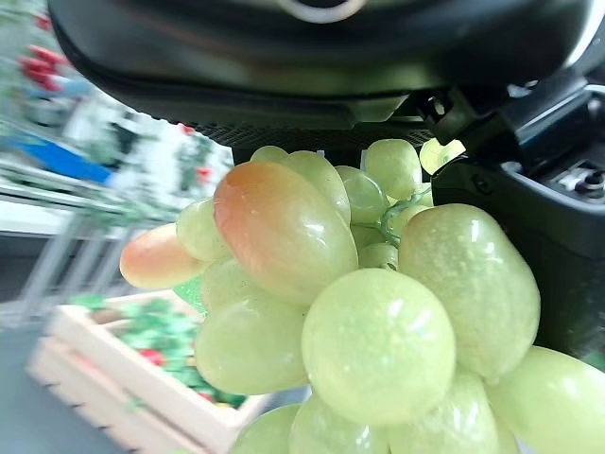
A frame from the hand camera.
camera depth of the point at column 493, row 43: 47 millimetres.
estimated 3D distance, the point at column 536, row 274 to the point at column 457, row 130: 35 millimetres.
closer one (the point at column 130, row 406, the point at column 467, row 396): The point at column 467, row 396.
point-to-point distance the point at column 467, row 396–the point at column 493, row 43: 67 millimetres.
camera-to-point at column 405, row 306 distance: 53 millimetres.
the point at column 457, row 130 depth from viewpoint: 63 millimetres.
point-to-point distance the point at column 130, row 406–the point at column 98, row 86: 675 millimetres.
